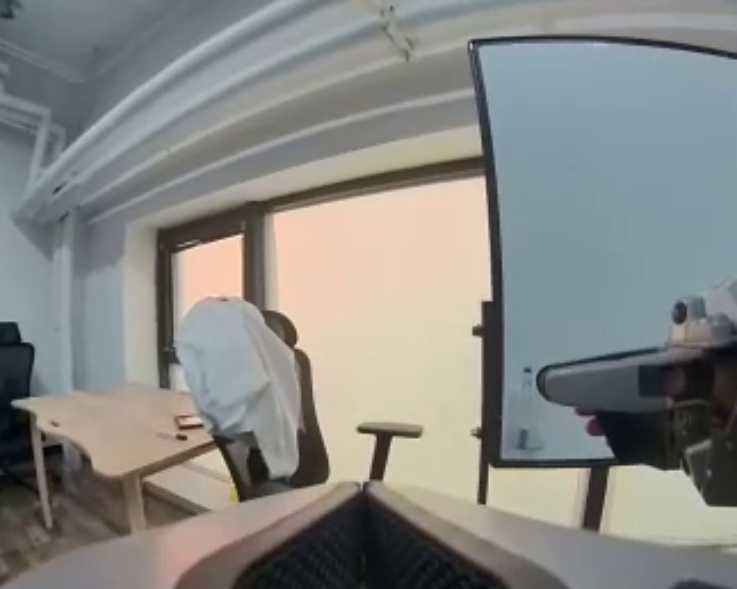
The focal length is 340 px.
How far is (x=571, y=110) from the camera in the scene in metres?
0.603

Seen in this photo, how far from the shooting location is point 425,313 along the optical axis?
1.519 m

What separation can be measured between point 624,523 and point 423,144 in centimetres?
183.0

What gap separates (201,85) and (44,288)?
231.0 cm

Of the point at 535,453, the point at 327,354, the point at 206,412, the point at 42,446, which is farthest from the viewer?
the point at 42,446

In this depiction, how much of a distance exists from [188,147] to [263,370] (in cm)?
142.4

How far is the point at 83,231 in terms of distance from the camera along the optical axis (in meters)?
2.240

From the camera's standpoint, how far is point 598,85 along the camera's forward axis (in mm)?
587

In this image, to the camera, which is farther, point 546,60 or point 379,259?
point 379,259

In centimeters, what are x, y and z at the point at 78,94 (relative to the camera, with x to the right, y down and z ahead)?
(-240.7, -173.6, 215.9)

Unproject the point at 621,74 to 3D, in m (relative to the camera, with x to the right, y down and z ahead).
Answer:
(0.533, -0.470, 0.573)

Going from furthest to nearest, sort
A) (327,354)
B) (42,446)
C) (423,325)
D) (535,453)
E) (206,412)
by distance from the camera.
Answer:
(42,446)
(327,354)
(423,325)
(206,412)
(535,453)

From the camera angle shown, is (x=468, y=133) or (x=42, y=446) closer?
(x=468, y=133)

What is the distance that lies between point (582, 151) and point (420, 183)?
0.982m

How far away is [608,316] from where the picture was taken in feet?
1.888

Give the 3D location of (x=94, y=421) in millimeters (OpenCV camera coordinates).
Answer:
(-1080, 489, 1080)

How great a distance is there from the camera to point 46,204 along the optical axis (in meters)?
1.920

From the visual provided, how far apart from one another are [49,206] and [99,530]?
2.247m

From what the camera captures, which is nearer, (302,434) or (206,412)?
(206,412)

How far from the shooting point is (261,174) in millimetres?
1543

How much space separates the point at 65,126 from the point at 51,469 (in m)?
2.746

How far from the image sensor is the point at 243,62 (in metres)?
1.115

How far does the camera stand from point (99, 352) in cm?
211.1
